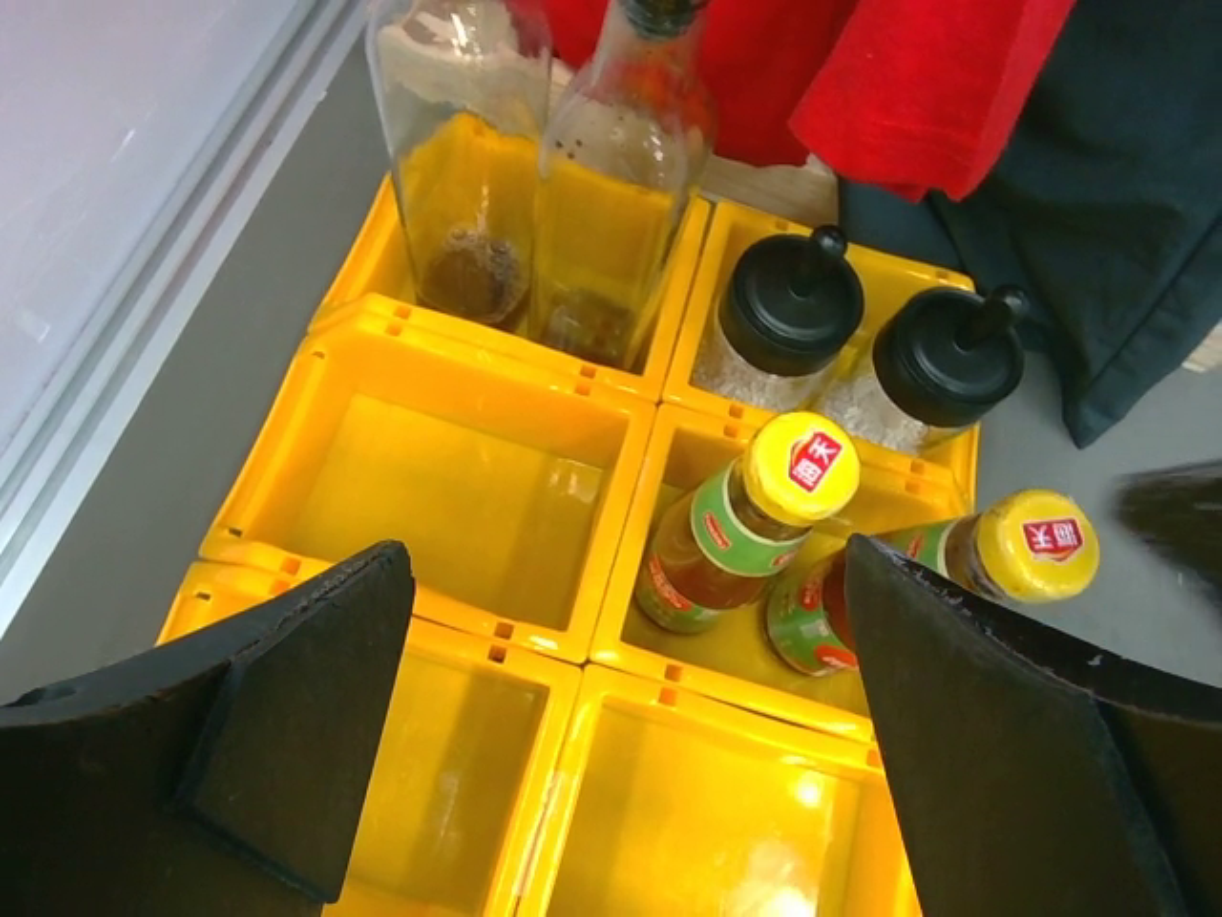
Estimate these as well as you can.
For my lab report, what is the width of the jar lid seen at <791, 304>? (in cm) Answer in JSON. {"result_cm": 6.4}
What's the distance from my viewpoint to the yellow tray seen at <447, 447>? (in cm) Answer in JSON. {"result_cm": 39.8}
